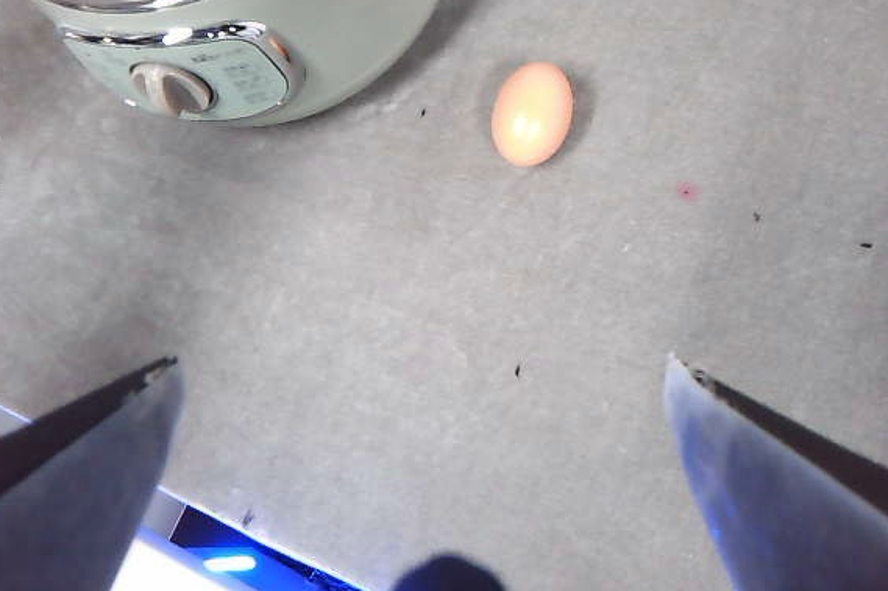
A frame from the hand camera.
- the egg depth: 37 centimeters
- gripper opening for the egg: 4 centimeters
